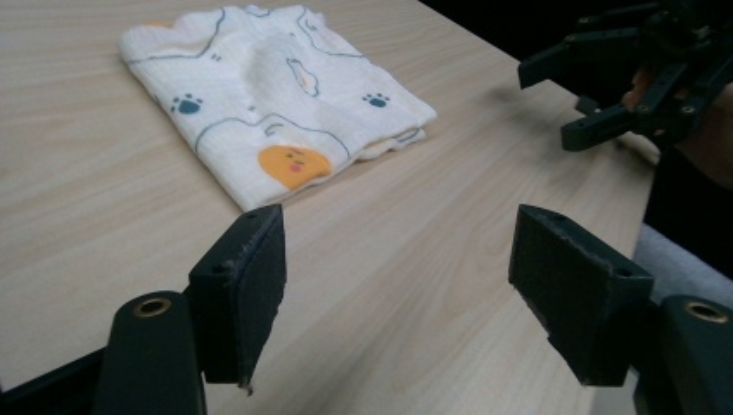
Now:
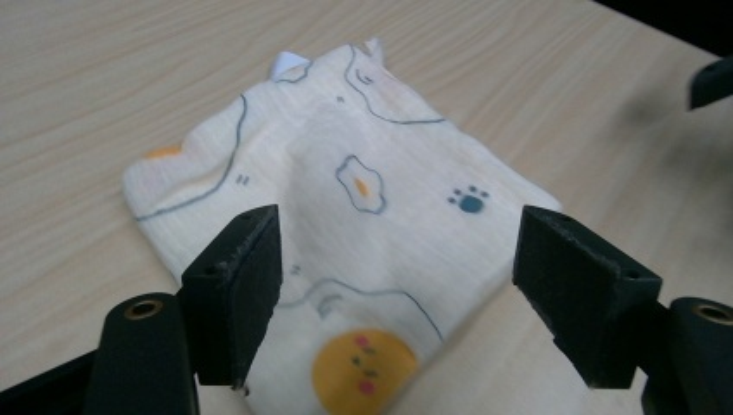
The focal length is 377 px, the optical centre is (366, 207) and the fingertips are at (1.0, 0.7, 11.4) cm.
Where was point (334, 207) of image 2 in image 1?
[283, 76]
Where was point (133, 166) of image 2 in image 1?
[133, 28]
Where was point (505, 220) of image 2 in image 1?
[400, 113]
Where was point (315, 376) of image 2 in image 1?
[260, 157]
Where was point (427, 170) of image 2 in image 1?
[350, 80]
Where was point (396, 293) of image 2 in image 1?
[322, 132]
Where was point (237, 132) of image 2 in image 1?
[217, 26]
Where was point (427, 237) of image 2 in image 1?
[346, 112]
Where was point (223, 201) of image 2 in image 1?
[201, 65]
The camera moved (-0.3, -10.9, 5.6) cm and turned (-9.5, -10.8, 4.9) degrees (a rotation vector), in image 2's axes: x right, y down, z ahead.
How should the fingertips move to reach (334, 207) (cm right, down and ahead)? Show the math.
In image 1: (283, 76)
Lens distortion: small
Corrected for the turn = (283, 76) rotated by (9.5, 10.8, -4.9) degrees = (338, 11)
Shift in y = 11 - 207 = -196 px
Pixels from centre = 11 - 207 = -196 px
Depth = (focal length * move down - pixels from centre * move ahead) / shift = (377 * (-10.9) - (-196) * 5.6) / (-196) = (-4109.3 - (-1097.6)) / (-196) = -3011.7 / (-196) = 15.4 cm
Right of the camera = (x - centre x) * depth / focal length = (334 - 366) * 15.4 / 377 = -1.3 cm
Down from the camera = (y - centre y) * depth / focal length = (207 - 207) * 15.4 / 377 = 0.0 cm
From the fingertips = (right, down, depth) - fingertips = (-1.3, 0.0, 15.4) - (1.0, 0.7, 11.4) = (-2.3, -0.7, 4.0) cm
Between the fingers? no
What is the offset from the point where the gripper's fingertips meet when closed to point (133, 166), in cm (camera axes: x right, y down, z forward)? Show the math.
In image 1: (133, 28)
Lens distortion: small
Corrected for the turn = (133, 28) rotated by (9.5, 10.8, -4.9) degrees = (190, -14)
Shift in y = -14 - 166 = -180 px
Pixels from centre = -14 - 207 = -221 px
Depth = (focal length * move down - pixels from centre * move ahead) / shift = (377 * (-10.9) - (-221) * 5.6) / (-180) = (-4109.3 - (-1237.6)) / (-180) = -2871.7 / (-180) = 16.0 cm
Right of the camera = (x - centre x) * depth / focal length = (133 - 366) * 16.0 / 377 = -9.9 cm
Down from the camera = (y - centre y) * depth / focal length = (166 - 207) * 16.0 / 377 = -1.7 cm
From the fingertips = (right, down, depth) - fingertips = (-9.9, -1.7, 16.0) - (1.0, 0.7, 11.4) = (-10.9, -2.4, 4.6) cm
Between the fingers? no
